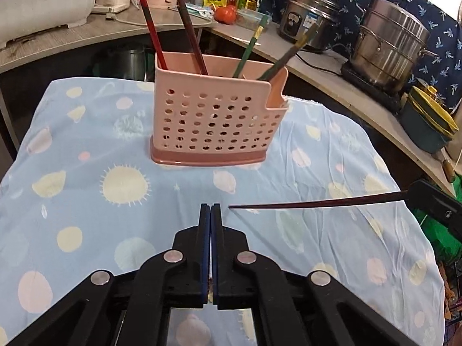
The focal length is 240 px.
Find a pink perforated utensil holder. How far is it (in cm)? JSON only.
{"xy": [217, 118], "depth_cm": 29.7}
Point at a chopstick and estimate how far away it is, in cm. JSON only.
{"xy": [181, 4], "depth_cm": 23.4}
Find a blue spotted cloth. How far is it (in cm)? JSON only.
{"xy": [83, 201], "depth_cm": 25.7}
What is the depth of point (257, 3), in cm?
108.3
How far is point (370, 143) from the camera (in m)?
0.470
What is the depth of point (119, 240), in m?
0.239
